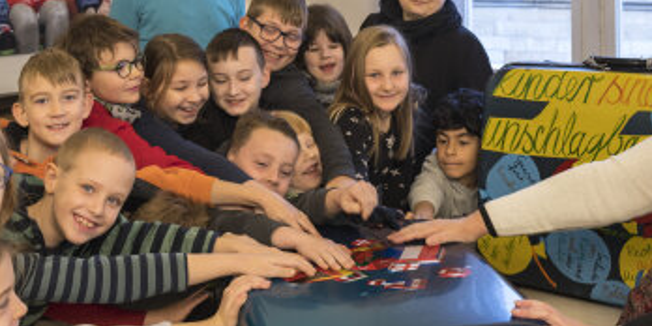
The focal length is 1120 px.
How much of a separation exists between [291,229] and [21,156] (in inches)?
23.5

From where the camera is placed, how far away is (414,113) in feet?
9.17

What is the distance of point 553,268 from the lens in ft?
7.39

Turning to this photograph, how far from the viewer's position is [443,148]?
2643 millimetres

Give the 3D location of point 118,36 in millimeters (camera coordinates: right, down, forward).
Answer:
(-458, -279, 2465)

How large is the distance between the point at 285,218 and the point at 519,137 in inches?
21.9

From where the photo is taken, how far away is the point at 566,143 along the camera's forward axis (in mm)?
2244

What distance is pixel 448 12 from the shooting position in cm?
362

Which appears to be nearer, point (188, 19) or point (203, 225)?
point (203, 225)

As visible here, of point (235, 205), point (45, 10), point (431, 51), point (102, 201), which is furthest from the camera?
point (45, 10)

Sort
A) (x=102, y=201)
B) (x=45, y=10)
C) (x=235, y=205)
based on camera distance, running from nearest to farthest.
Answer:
(x=102, y=201), (x=235, y=205), (x=45, y=10)

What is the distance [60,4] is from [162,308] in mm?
2839

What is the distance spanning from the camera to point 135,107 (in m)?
2.57

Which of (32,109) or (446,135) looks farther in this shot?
(446,135)

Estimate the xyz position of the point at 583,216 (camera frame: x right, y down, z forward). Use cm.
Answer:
(47, 10, 206)

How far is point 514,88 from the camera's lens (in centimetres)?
235

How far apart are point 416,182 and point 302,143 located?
300 millimetres

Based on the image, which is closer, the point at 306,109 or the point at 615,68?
the point at 615,68

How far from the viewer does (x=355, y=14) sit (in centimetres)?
537

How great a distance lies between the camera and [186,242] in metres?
1.87

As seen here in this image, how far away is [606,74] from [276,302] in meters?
1.06

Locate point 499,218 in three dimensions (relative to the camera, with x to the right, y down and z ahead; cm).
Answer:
(32, 10, 208)

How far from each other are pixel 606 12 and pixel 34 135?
126 inches
